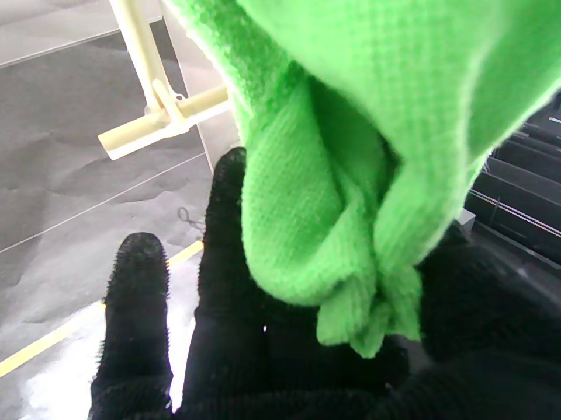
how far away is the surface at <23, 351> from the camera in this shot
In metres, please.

~0.446 m.

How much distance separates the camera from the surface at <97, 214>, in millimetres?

~430 mm.

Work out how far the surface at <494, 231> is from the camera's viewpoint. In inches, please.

~103.8 in.

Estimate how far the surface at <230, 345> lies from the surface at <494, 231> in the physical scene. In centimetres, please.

~315.2 cm.

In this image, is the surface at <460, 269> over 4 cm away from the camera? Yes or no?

Yes.

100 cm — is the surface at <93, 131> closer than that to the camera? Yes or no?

Yes.

